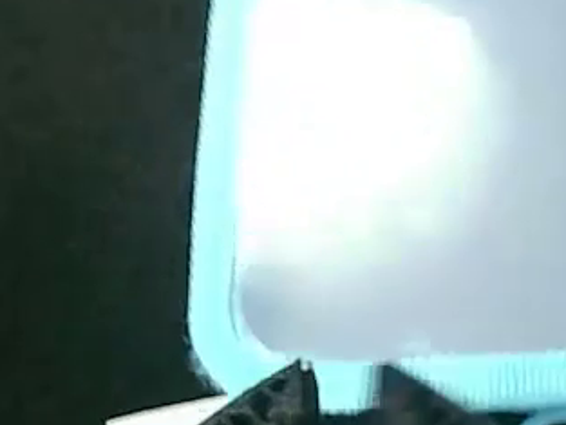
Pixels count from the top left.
[request] Distance between the surface at x=532, y=362 and the surface at x=113, y=102 please
Tell me briefly.
[reply] About 13.4cm, straight-line.
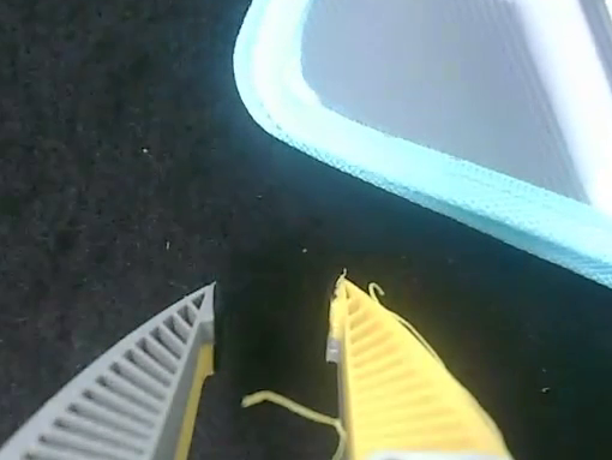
[request] Distance between the surface at x=400, y=216 and the surface at x=406, y=154 please
Tell me briefly.
[reply] About 2.1cm, straight-line.
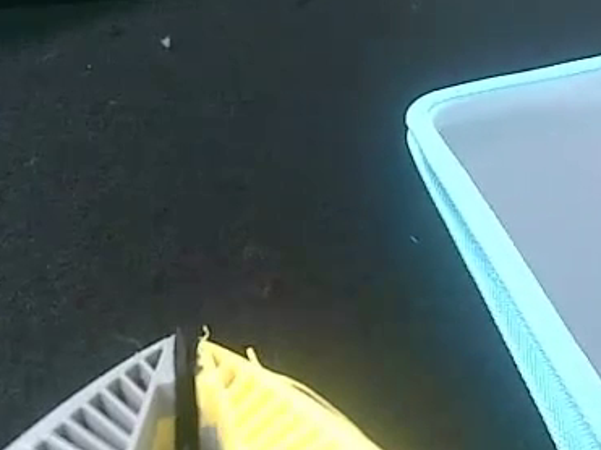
[request] Distance between the surface at x=588, y=306 and the surface at x=384, y=274 please
Tell me briefly.
[reply] About 7.8cm, straight-line.
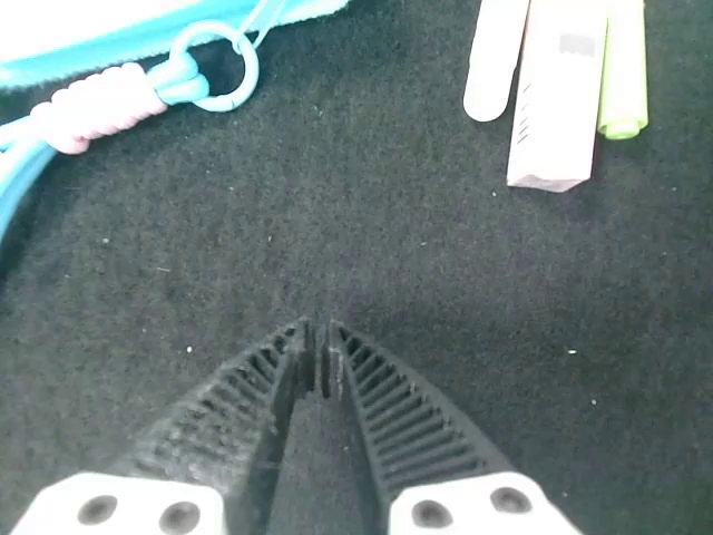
[request] Distance between the surface at x=306, y=97 and the surface at x=630, y=132 please
Tell me briefly.
[reply] About 8.8cm, straight-line.
